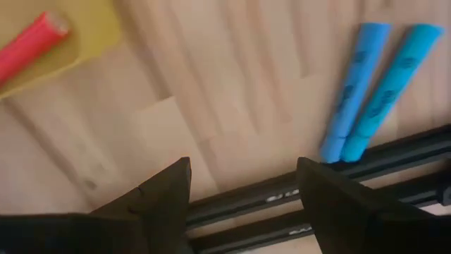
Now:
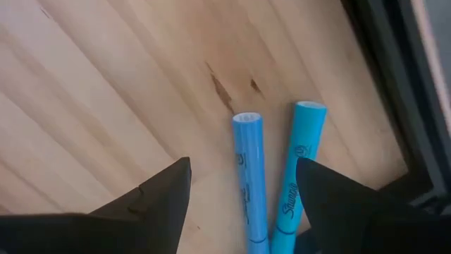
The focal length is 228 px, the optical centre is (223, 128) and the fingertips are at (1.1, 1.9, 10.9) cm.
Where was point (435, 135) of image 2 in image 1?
out of view
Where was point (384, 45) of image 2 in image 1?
out of view
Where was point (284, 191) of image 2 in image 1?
[375, 97]
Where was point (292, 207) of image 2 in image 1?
[378, 113]
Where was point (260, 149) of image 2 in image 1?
[378, 52]
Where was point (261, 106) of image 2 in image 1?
[386, 20]
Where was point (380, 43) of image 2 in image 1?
out of view
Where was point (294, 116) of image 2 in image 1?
[408, 34]
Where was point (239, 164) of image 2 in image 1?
[355, 62]
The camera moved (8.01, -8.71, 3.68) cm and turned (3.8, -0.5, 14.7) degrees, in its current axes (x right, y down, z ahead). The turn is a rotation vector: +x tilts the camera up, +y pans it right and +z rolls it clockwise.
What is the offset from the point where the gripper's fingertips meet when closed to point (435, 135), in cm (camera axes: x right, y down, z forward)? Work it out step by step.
In image 1: out of view, so can't triangulate
Depth ≈ 14.1 cm
Right of the camera ≈ 13.3 cm
Down from the camera ≈ 0.4 cm
Offset = (right, down, depth) − fingertips = (13.3, 0.4, 14.1) − (1.1, 1.9, 10.9) = (12.2, -1.5, 3.2) cm
Between the fingers? no
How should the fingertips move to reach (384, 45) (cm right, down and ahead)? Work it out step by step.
In image 1: out of view, so can't triangulate
Depth ≈ 12.3 cm
Right of the camera = (x − centre x) × depth ÷ focal length = (384 − 223) × 12.3 ÷ 228 = 8.7 cm
Down from the camera = (y − centre y) × depth ÷ focal length = (45 − 128) × 12.3 ÷ 228 = -4.5 cm
Offset = (right, down, depth) − fingertips = (8.7, -4.5, 12.3) − (1.1, 1.9, 10.9) = (7.6, -6.4, 1.4) cm
Between the fingers? no
